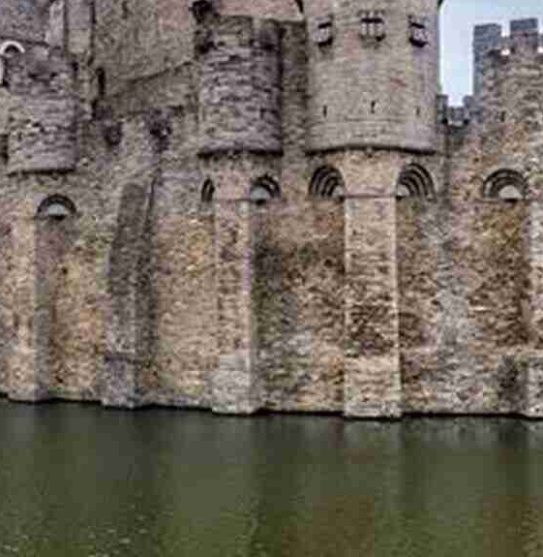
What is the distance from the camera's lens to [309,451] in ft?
59.0

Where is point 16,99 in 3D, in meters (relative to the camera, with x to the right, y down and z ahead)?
(-6.82, -4.79, 26.78)

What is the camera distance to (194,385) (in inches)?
969

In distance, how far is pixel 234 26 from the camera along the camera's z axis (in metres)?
23.1

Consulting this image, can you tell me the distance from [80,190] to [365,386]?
994cm

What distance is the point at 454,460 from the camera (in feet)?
56.0

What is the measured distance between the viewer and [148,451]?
1823 centimetres

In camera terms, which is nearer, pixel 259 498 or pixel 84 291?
pixel 259 498

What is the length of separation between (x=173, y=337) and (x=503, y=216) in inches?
332

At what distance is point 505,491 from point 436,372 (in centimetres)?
824

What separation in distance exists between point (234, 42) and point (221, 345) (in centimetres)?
696

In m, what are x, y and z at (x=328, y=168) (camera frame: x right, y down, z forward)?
(1.30, -2.53, 23.00)

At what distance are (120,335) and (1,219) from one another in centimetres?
645

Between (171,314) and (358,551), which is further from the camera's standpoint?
(171,314)

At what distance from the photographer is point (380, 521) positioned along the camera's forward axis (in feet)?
42.4

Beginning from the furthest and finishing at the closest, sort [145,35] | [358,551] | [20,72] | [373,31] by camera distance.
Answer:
[145,35]
[20,72]
[373,31]
[358,551]

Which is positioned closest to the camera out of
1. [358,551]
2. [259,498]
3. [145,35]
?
[358,551]

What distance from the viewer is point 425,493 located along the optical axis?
47.6ft

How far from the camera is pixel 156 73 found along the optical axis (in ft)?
105

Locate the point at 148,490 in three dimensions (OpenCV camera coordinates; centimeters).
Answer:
(-175, 299, 1489)

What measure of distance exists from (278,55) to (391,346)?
23.7ft

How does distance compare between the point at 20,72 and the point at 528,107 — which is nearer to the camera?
the point at 528,107

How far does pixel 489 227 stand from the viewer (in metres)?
22.8
